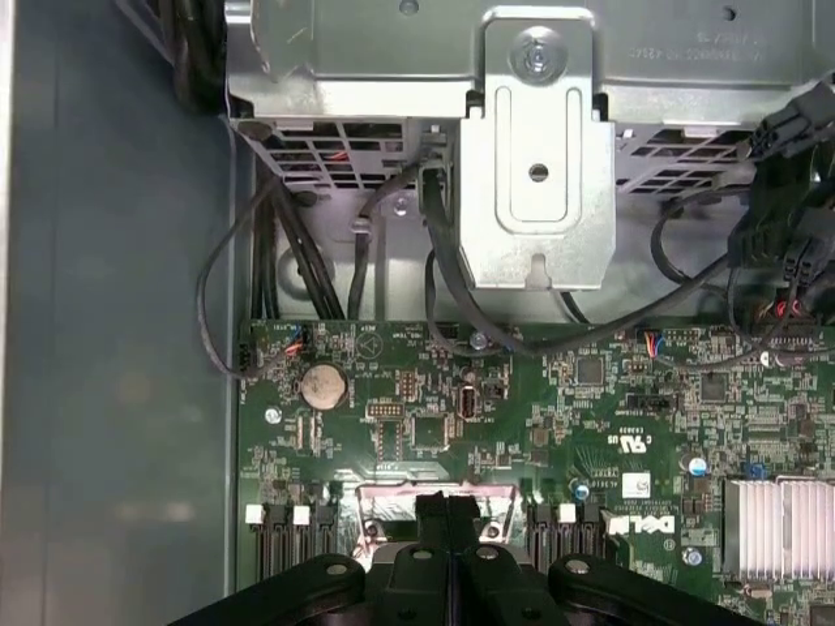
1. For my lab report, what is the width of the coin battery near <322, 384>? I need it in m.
0.022 m
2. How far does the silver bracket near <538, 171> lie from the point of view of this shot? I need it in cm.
16.3 cm
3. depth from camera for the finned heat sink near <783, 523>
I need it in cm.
23.2 cm
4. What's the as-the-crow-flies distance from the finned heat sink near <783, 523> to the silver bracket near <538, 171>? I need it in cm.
20.2 cm
